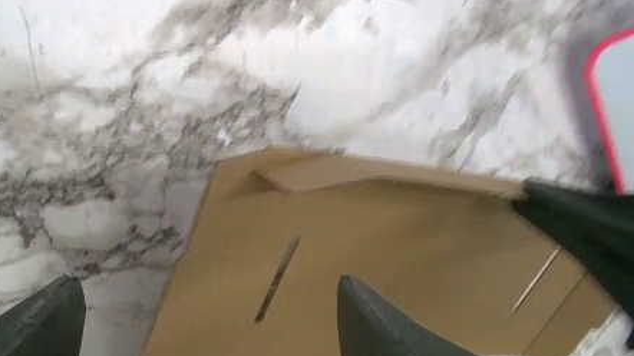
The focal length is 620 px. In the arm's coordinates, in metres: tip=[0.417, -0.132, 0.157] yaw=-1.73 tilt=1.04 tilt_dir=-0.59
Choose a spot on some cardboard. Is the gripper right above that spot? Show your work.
Cardboard: pixel (310, 218)
Where the gripper would land: (27, 264)
Gap right in the image: about 0.103 m
Gap up in the image: about 0.020 m
Image right, in the arm's axes = (cos(yaw), sin(yaw)) = (cos(-1.73), sin(-1.73)) = (-0.159, -0.987)
Image up, in the arm's axes = (-sin(yaw), cos(yaw)) = (0.987, -0.159)
Move = gap right * image right + gap up * image up = 0.103 * (-0.159, -0.987) + 0.020 * (0.987, -0.159) = (0.003, -0.105) m
Target = tip + move = (0.417, -0.132) + (0.003, -0.105) = (0.420, -0.237) m
Distance to move = sqrt(0.003^2 + (-0.105)^2) = 0.105 m
Lined up (within 0.02 m)? 0.105 >= 0.02, so no
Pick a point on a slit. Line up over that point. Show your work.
Slit: pixel (289, 253)
Where the gripper would land: (27, 264)
Gap right in the image: about 0.100 m
Gap up in the image: about 0.004 m
Image right, in the arm's axes = (cos(yaw), sin(yaw)) = (cos(-1.73), sin(-1.73)) = (-0.159, -0.987)
Image up, in the arm's axes = (-sin(yaw), cos(yaw)) = (0.987, -0.159)
Move = gap right * image right + gap up * image up = 0.100 * (-0.159, -0.987) + 0.004 * (0.987, -0.159) = (-0.012, -0.099) m
Target = tip + move = (0.417, -0.132) + (-0.012, -0.099) = (0.405, -0.231) m
Distance to move = sqrt((-0.012)^2 + (-0.099)^2) = 0.100 m
Lined up before moving (within 0.02 m)? 0.100 >= 0.02, so no
